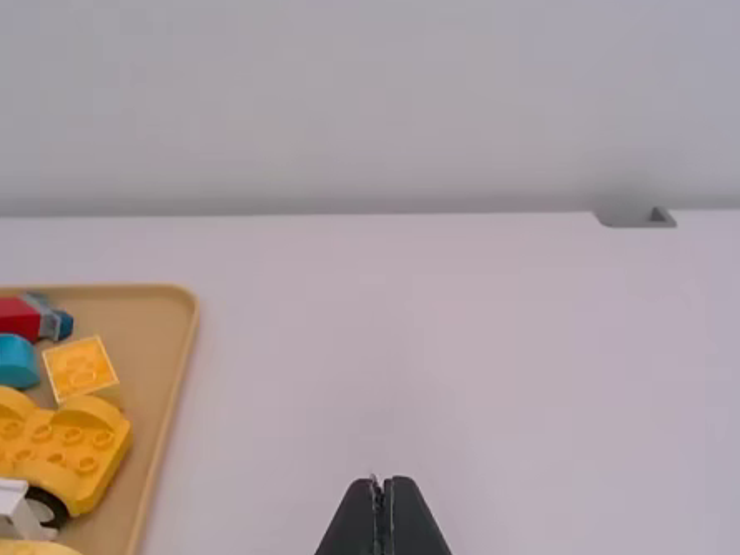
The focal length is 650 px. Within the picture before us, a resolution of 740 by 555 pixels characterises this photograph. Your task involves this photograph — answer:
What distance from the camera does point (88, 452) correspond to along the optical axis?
313 mm

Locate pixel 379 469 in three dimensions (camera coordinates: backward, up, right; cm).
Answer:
(-33.3, -9.9, 0.5)

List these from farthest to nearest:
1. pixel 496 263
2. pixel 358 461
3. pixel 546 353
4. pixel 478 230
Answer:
pixel 478 230
pixel 496 263
pixel 546 353
pixel 358 461

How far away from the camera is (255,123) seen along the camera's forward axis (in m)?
0.548

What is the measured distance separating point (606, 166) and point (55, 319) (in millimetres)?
465

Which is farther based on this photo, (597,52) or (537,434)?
(597,52)

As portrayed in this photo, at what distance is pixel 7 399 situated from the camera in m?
0.328

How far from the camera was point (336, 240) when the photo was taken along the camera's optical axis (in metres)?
0.527

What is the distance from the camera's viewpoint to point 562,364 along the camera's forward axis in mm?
401

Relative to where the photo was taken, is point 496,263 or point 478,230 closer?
point 496,263

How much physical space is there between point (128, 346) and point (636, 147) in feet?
1.481

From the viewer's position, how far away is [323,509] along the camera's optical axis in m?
0.312

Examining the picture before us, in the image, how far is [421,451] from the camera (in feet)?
1.124

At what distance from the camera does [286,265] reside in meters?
0.494

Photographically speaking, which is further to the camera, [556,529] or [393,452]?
[393,452]

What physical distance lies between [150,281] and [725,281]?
1.398ft

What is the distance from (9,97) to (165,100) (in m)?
0.126

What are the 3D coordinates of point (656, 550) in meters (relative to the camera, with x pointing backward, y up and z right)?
(-0.293, -0.125, 0.131)

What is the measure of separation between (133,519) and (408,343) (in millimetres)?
192

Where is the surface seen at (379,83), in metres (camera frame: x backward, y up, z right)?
(-0.536, 0.160, 0.008)

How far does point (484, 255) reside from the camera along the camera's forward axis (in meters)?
0.509

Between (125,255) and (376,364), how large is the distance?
231mm

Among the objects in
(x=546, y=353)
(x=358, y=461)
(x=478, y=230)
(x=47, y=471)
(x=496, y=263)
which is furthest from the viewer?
(x=478, y=230)
